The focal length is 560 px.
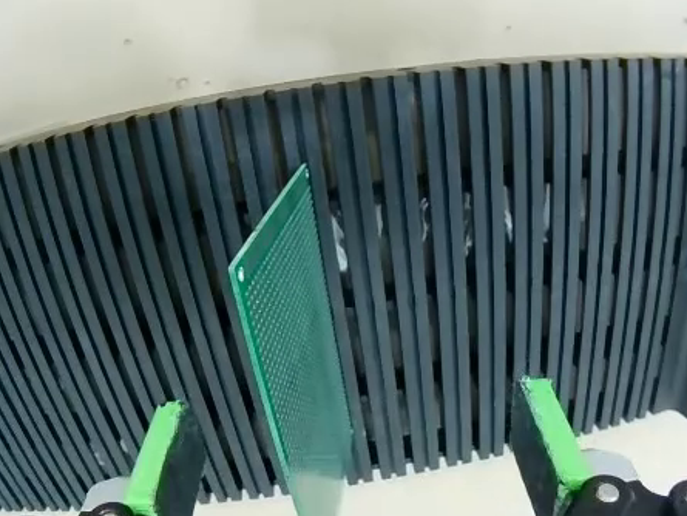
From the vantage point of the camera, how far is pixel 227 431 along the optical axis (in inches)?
9.09

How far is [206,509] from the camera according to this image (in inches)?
10.84

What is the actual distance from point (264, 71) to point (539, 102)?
98 millimetres

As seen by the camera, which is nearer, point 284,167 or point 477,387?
point 284,167

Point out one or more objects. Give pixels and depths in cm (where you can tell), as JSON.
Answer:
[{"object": "upright BCB", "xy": [294, 353]}, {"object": "rack", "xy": [536, 230], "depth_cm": 20.1}]

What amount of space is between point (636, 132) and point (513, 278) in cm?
7.5

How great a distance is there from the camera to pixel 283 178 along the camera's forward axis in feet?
0.623

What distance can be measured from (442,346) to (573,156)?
0.297ft

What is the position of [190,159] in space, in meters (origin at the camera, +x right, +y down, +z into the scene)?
(-0.053, -0.034, 0.186)

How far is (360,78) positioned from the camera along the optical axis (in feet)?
0.579

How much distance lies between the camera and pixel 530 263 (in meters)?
0.208

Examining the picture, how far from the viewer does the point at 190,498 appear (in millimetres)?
120

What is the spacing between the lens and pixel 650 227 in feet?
0.679

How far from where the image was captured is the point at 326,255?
202 millimetres

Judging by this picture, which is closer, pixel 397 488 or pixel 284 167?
pixel 284 167

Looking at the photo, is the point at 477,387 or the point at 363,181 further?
the point at 477,387

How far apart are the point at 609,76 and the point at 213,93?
14.4 cm

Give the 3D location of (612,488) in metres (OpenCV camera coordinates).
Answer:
(0.049, 0.043, 0.089)
